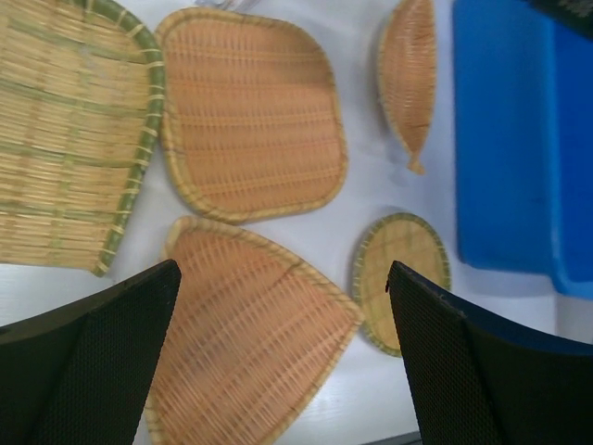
If you covered the half of the photo that does show the part of the green-edged woven tray located at [83, 71], which half would stay visible, left or right?
=> Right
Suppose the robot wants the green-edged woven tray located at [83, 71] to leave its view as fast as possible. Should it rotate the camera left or right?
=> Right
